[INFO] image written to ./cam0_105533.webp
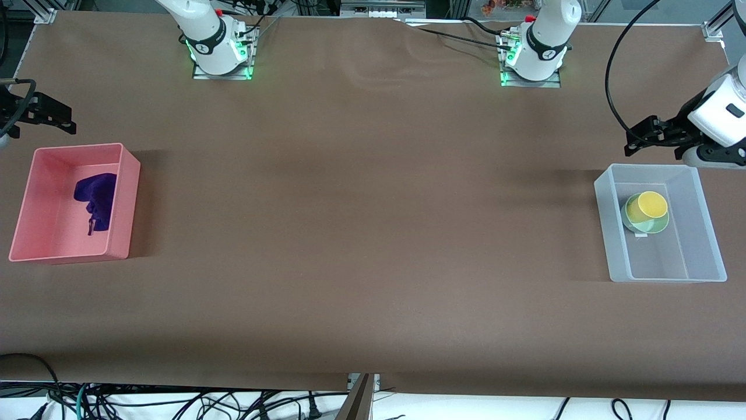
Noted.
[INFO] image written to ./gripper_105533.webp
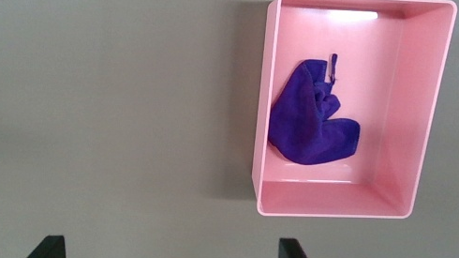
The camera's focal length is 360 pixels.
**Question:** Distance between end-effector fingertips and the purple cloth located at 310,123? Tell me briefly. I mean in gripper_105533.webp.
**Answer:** Roughly 44.9 cm.

